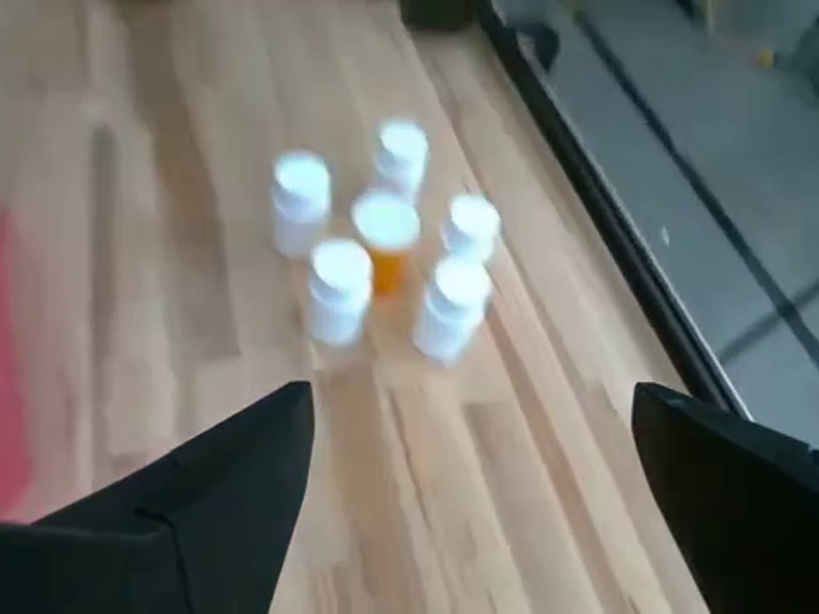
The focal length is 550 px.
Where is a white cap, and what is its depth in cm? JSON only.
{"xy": [383, 215], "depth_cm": 36.6}
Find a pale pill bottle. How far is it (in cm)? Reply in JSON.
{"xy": [301, 186], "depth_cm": 35.8}
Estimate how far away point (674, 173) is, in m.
1.899
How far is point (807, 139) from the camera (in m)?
2.222
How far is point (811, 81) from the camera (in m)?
2.335
